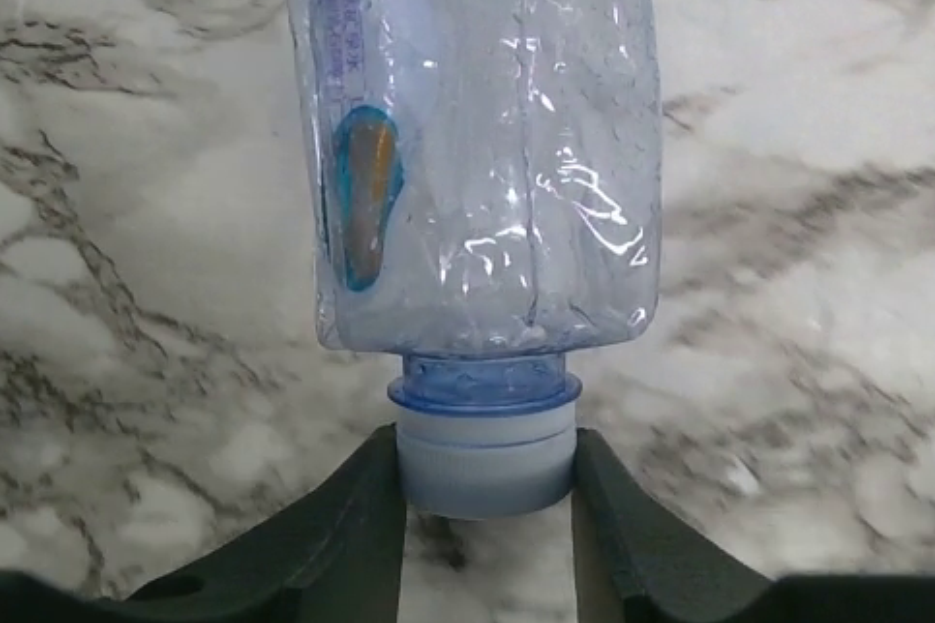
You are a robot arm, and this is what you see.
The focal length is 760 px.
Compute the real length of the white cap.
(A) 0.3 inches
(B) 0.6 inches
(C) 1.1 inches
C
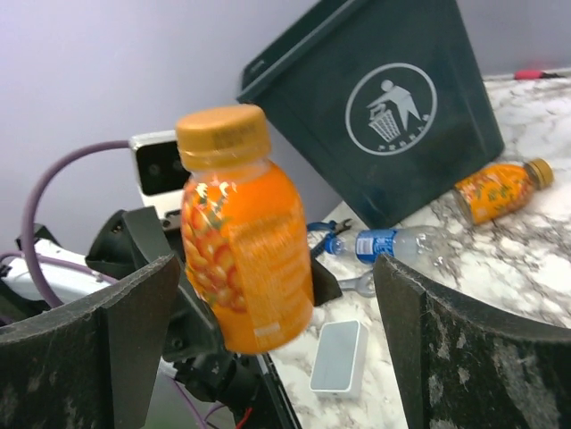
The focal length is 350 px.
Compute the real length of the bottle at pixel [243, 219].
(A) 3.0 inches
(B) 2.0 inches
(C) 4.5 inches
C
